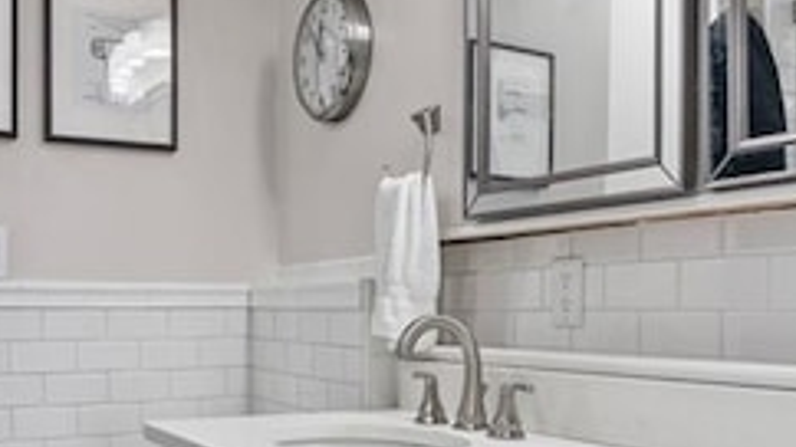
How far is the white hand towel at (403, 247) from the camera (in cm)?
177.7
